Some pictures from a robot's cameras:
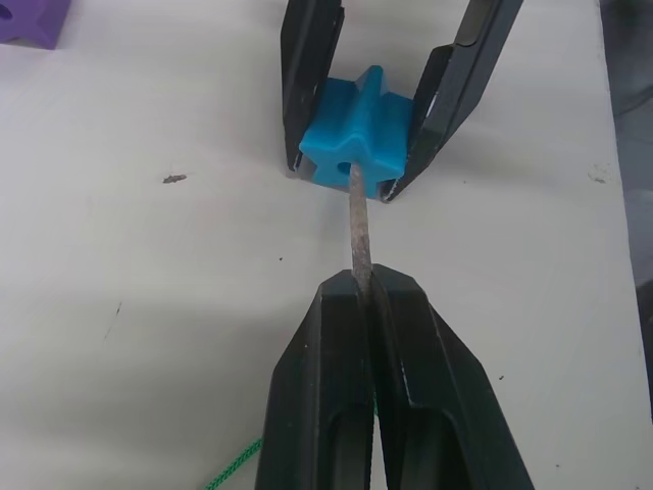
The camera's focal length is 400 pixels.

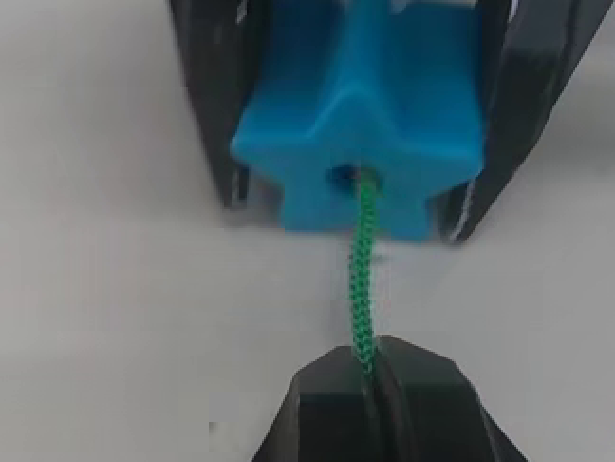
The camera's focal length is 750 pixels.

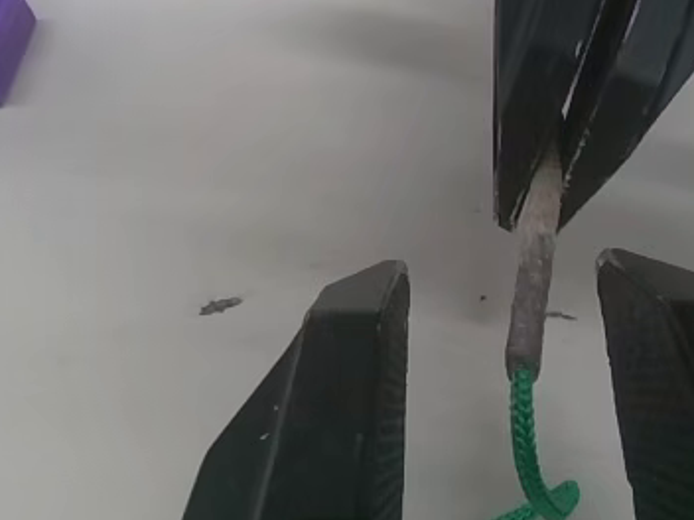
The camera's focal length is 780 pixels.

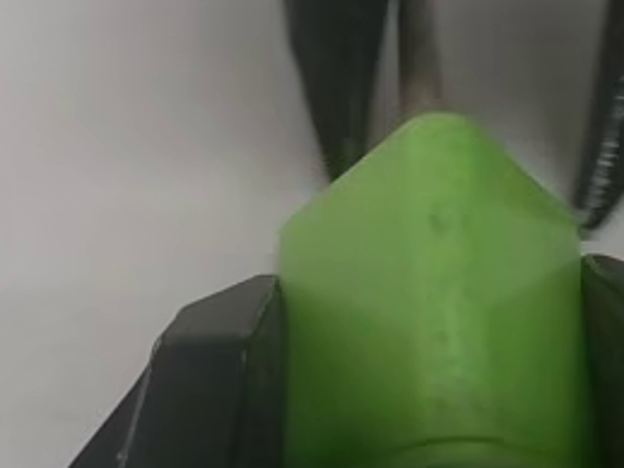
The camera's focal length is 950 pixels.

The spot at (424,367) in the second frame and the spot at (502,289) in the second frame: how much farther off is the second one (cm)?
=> 2.7
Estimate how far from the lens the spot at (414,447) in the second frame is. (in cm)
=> 6.7
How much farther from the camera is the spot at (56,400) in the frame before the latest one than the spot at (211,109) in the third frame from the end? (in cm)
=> 3.0
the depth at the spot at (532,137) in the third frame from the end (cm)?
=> 9.8
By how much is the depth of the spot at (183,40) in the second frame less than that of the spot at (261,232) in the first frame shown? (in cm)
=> 2.9
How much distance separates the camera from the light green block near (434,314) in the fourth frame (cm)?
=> 7.7
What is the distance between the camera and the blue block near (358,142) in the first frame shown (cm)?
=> 11.4
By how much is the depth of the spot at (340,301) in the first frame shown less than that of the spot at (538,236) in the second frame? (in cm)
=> 3.9
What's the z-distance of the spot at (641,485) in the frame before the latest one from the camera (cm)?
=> 8.0
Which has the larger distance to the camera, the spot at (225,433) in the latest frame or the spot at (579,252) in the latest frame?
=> spot at (579,252) in the latest frame
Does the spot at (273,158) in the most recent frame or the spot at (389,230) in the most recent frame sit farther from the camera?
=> spot at (273,158) in the most recent frame
